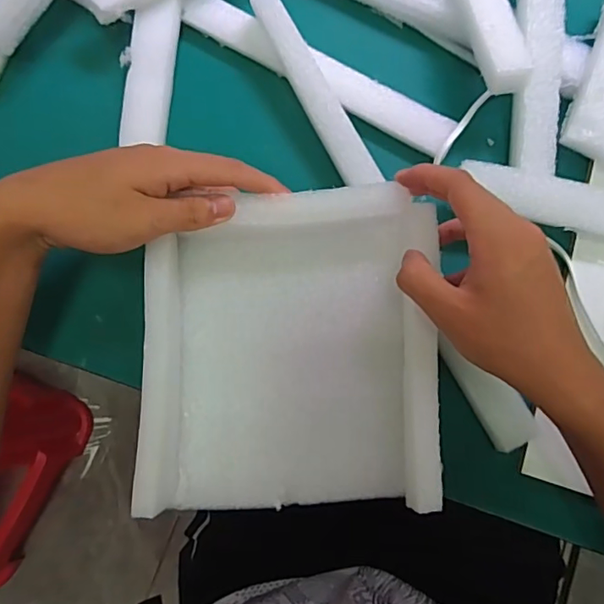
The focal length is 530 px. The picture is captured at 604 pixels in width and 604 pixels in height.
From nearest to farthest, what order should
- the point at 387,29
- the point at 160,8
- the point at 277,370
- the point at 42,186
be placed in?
1. the point at 42,186
2. the point at 277,370
3. the point at 160,8
4. the point at 387,29

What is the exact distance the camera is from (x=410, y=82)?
43.6cm

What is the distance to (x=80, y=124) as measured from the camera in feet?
1.40

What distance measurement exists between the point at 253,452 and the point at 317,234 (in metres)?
0.15

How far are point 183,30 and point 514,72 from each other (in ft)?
0.83

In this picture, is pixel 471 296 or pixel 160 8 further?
pixel 160 8

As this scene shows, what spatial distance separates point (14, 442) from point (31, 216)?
767 mm

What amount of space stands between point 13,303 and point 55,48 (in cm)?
22.8

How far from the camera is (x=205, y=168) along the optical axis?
0.31 meters

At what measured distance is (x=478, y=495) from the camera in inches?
14.68

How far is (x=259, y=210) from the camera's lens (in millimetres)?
334

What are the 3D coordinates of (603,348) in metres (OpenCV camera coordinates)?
(0.217, 0.034, 0.381)

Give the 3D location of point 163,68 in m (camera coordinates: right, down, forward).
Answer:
(-0.104, -0.176, 0.399)

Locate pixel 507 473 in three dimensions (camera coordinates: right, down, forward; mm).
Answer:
(144, 120, 371)

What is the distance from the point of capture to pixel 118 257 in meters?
0.39

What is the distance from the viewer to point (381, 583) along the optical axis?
0.42 m

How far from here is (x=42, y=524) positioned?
1.07 m

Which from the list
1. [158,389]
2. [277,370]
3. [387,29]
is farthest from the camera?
[387,29]

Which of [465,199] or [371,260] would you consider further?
[371,260]

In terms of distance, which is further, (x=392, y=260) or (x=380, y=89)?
(x=380, y=89)

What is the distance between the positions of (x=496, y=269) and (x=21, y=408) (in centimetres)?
87.9

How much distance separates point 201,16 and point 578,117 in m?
0.29

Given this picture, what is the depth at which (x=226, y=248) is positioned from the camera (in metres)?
0.36
